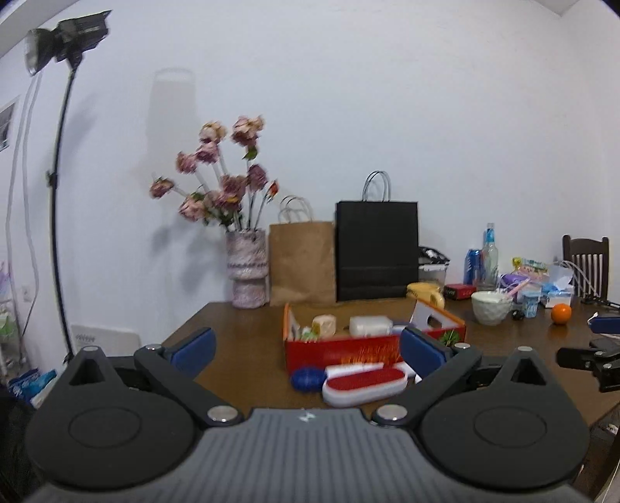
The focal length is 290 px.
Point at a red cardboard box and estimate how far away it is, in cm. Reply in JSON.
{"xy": [372, 346], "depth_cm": 45.4}
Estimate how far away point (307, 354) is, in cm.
44.8
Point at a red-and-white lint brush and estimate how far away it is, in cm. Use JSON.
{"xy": [364, 383], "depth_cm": 38.3}
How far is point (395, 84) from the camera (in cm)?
90.9
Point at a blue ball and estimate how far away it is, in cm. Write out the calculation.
Location: (306, 378)
Endpoints: (290, 379), (326, 379)
Apparent size = 326 - 290 = 36 px
Physical size ≈ 5.4 cm
Depth = focal length * physical size / apparent size = 290 * 5.4 / 36 = 43.5 cm
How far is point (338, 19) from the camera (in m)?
0.87
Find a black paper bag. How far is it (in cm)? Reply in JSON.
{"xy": [376, 249], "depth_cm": 86.7}
